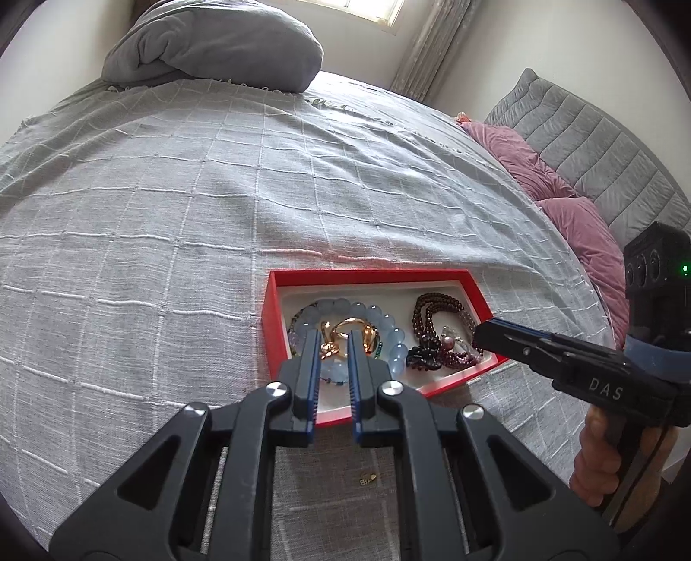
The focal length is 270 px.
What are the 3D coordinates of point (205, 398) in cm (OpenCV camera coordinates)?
(-8.2, 8.1, 14.2)

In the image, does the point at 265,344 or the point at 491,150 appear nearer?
the point at 265,344

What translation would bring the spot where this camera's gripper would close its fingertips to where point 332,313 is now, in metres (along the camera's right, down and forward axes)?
(-0.001, -0.008, 0.036)

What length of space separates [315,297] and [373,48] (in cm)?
240.2

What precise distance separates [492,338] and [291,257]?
17.5 centimetres

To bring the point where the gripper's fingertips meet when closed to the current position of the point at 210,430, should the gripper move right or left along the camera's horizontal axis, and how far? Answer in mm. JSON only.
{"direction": "left", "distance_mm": 36}

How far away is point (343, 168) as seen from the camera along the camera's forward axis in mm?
370

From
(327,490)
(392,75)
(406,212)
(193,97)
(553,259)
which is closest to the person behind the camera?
(327,490)

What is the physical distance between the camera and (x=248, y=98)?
470 mm

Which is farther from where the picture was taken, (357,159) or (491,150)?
(491,150)

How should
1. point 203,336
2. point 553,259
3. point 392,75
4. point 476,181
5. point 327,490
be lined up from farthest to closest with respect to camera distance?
point 392,75
point 476,181
point 553,259
point 203,336
point 327,490

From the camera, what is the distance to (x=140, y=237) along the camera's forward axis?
19.3 centimetres

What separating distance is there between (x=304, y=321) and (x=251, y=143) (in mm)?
310

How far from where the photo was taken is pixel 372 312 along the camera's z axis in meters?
0.174

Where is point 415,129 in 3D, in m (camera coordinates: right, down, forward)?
(0.257, -0.452, 0.729)

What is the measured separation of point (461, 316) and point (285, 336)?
0.503ft

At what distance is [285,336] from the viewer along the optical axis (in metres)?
0.130

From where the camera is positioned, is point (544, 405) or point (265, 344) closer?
point (265, 344)

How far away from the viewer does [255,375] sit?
16.5cm

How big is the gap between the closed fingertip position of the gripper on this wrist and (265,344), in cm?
7.0

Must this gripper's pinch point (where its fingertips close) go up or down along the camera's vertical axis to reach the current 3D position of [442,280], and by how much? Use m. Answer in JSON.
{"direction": "up", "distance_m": 0.027}

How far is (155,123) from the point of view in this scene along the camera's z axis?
1.025 ft

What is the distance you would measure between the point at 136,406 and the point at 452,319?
24.7 cm

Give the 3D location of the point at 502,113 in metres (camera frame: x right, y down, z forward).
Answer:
(1.071, -1.010, 1.222)

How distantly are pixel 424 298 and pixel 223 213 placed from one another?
0.204m

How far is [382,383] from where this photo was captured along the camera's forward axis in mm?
84

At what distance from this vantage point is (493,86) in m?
1.407
